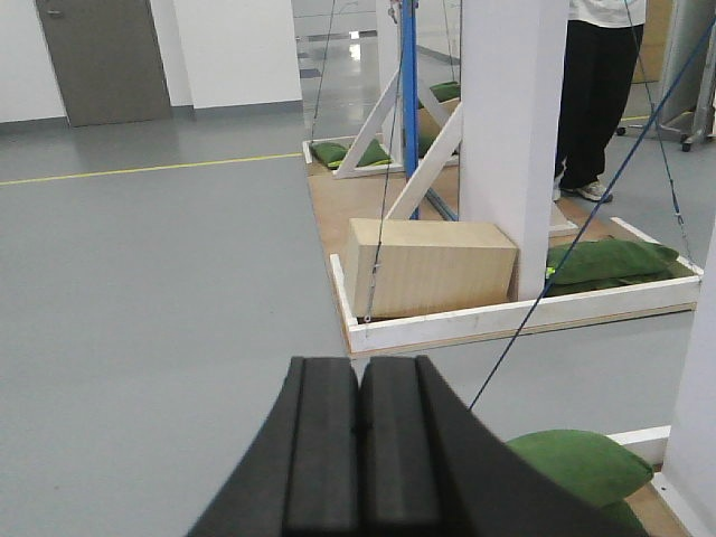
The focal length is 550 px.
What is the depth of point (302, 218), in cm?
264.7
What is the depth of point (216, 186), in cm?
318.2
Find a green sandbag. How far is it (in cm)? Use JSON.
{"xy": [583, 461], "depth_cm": 96.7}
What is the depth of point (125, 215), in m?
2.846
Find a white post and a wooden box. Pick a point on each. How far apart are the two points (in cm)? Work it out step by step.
White post: pixel (512, 39), depth ≈ 150.8 cm
Wooden box: pixel (439, 267), depth ≈ 161.5 cm
Gap in the image plane ≈ 64.7 cm
Depth gap = 161.5 - 150.8 = 10.7 cm
Total distance = √(gap in the image plane² + depth gap²) = √(64.7² + 10.7²) = 65.6 cm
